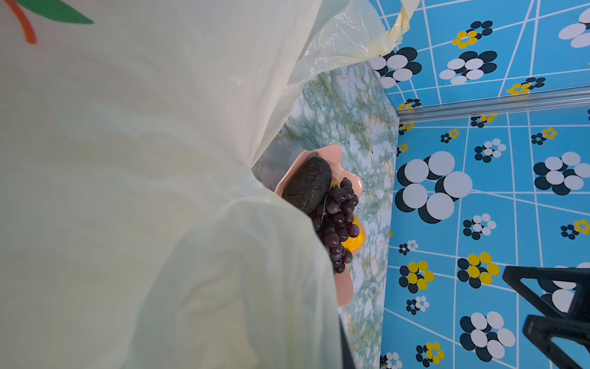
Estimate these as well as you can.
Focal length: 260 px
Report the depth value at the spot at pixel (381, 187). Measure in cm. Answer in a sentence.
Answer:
The estimated depth of the spot at pixel (381, 187) from the camera is 71.8 cm.
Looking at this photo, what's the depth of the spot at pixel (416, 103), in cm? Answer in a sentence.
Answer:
Measured from the camera, the spot at pixel (416, 103) is 80.6 cm away.
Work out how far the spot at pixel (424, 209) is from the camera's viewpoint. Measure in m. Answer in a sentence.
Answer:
Seen from the camera, the spot at pixel (424, 209) lies at a depth of 0.783 m.
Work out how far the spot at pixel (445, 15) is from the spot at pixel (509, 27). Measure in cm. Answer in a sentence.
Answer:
The direct distance between the spot at pixel (445, 15) and the spot at pixel (509, 27) works out to 13.7 cm.
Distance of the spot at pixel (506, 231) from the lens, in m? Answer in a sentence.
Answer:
The spot at pixel (506, 231) appears at a camera distance of 0.650 m.
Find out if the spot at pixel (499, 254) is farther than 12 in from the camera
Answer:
Yes
